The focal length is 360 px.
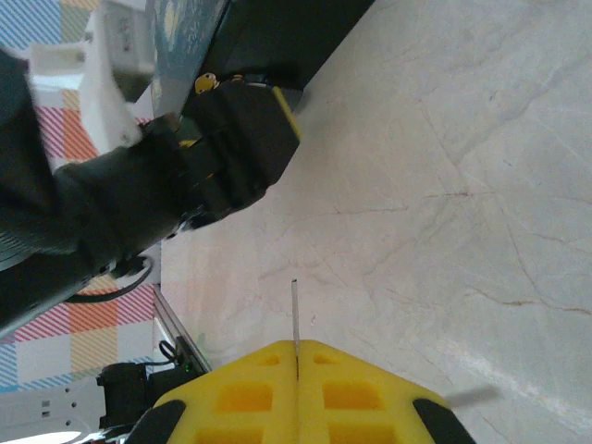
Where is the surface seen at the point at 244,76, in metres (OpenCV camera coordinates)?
(-0.029, -0.092, 0.226)

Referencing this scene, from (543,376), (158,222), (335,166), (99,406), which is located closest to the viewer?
(543,376)

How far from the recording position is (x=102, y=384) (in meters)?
0.448

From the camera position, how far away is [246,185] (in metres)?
0.192

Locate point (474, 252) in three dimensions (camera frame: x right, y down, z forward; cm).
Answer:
(8.7, 1.4, 17.2)

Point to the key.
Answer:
[295,310]

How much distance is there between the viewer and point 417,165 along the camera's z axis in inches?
7.79

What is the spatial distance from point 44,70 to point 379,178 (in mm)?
202

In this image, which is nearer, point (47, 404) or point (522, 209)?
point (522, 209)

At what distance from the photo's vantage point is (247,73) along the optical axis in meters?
0.226

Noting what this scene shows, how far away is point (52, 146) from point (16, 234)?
0.639 metres

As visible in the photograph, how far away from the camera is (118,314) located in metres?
0.769

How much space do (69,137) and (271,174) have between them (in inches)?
24.33

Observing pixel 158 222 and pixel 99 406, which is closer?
pixel 158 222

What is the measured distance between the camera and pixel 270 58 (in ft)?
0.728

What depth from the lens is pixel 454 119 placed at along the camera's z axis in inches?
7.02

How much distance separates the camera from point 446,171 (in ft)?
0.601

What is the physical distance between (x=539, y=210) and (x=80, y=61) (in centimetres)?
24.6
